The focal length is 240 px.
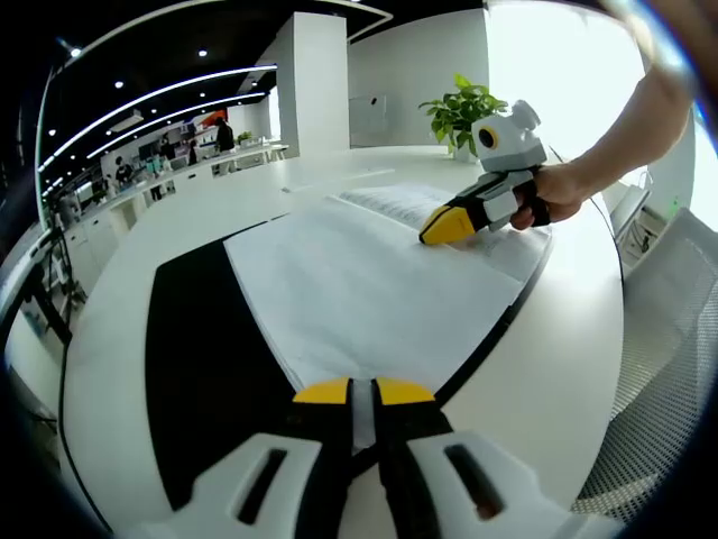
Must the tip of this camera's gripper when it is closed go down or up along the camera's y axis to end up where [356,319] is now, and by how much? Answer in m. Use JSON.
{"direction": "up", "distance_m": 0.023}

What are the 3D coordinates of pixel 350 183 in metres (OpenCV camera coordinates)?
(-0.026, -0.182, 0.480)

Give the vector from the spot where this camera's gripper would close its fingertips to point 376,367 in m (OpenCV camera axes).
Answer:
(0.004, -0.001, 0.015)

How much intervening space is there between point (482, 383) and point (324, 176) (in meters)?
0.56

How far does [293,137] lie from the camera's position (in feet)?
8.09

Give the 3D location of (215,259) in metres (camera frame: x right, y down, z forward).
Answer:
(-0.176, -0.011, 0.244)

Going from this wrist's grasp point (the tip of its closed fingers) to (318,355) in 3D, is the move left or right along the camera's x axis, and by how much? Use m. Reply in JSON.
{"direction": "left", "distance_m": 0.032}

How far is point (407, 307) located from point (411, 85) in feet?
10.90

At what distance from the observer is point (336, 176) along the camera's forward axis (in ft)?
1.81

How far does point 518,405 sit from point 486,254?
15.0 centimetres

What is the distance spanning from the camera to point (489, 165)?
0.740 feet

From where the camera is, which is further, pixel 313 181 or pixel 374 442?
pixel 313 181

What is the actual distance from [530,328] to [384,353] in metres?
0.12

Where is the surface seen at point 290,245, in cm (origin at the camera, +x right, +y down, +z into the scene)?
(-8.2, -2.7, 25.6)

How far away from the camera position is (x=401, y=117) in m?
2.73

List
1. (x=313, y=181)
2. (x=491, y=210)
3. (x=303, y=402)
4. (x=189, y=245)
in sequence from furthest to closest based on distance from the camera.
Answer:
(x=313, y=181)
(x=189, y=245)
(x=491, y=210)
(x=303, y=402)

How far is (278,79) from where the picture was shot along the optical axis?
2.21 metres

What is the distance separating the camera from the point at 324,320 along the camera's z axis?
16.4cm

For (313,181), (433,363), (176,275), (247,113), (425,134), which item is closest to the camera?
(433,363)

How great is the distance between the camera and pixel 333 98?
236.0 centimetres

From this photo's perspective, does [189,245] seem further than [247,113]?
No

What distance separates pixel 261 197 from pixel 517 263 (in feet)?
1.53

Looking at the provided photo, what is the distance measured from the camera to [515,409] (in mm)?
98

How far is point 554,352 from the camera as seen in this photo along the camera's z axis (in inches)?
4.86

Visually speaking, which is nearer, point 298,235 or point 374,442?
point 374,442

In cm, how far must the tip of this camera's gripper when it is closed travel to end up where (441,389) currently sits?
4.3

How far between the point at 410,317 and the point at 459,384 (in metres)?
0.06
